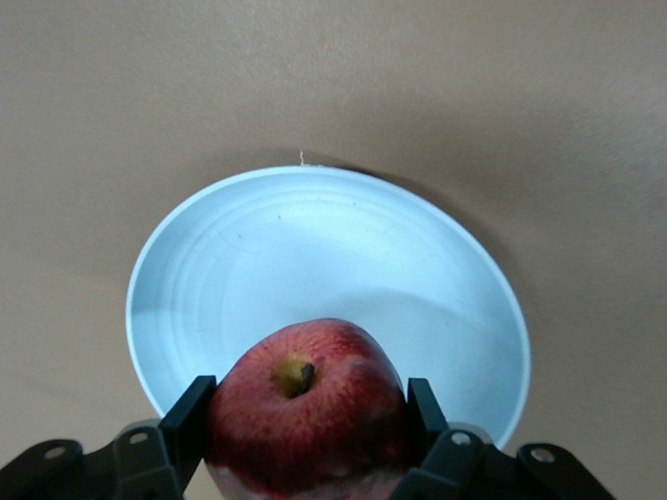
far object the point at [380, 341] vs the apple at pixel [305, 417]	The point at [380, 341]
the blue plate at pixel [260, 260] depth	8.0in
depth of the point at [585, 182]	6.6in
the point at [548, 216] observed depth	6.9in
